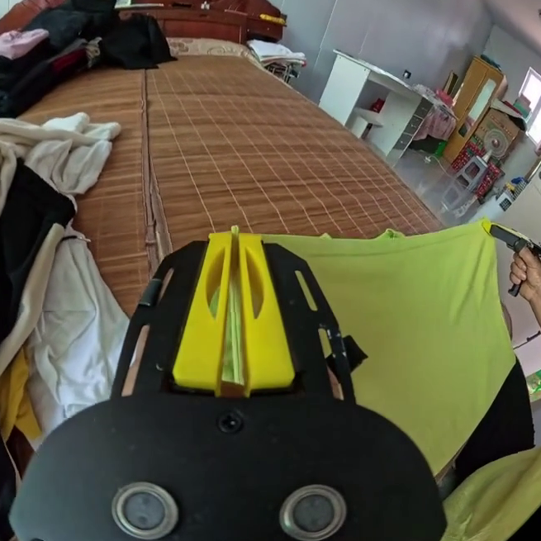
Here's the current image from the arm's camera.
Roughly how far is the spot at pixel (211, 348) from the spot at pixel (319, 229) in the actual scene?
A: 19 cm
B: 41 cm
Answer:
B: 41 cm
what is distance of the spot at pixel (211, 348) to the camera
A: 16 cm
B: 11 cm
C: 7 cm
Answer:
C: 7 cm
how about the spot at pixel (101, 291), is it farther than 20 cm from the camera
A: No
B: Yes
Answer:
B: Yes
